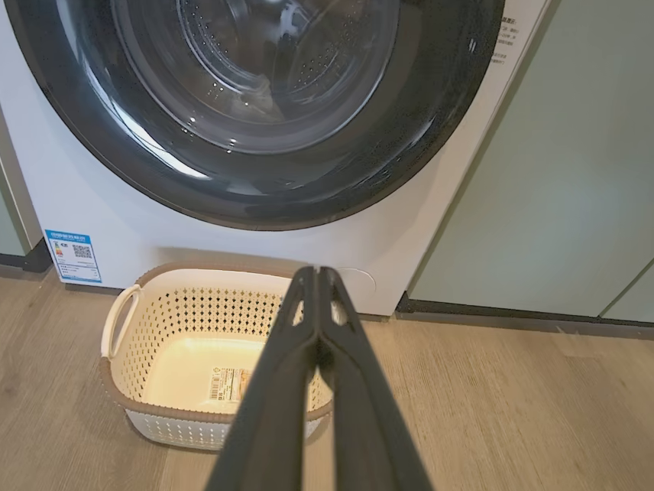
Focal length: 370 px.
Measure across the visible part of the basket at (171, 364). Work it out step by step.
Actual size ≈ 23.0 cm
Edge pixels: (144, 435), (210, 268)
Size in pixels = √((210 − 144)² + (435 − 268)²) = 180 px
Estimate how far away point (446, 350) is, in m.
0.69
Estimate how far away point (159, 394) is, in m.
0.53
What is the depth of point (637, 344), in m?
0.81
